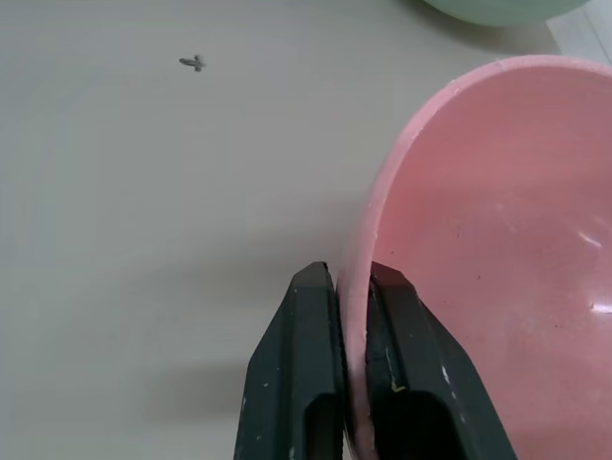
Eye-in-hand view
> How far is the surface at (62, 331) to the surface at (580, 45)? Answer in a sentence.
The surface at (580, 45) lies at a distance from the surface at (62, 331) of about 28.5 cm.
> Need depth of the surface at (603, 201) from the camera. Answer in a sentence.
The distance from the camera to the surface at (603, 201) comes out to 13.2 cm.
> Based on this photo, what's the distance between the surface at (603, 201) and the surface at (394, 318)? Answer in a sentence.
The surface at (394, 318) lies at a distance from the surface at (603, 201) of about 11.1 cm.
> depth of the surface at (394, 318)
Answer in a sentence.
Looking through the camera, the surface at (394, 318) is about 6.7 cm away.
> Quick one: the surface at (580, 45) nearer the lens than the surface at (540, 394)? Reply YES or NO.
NO
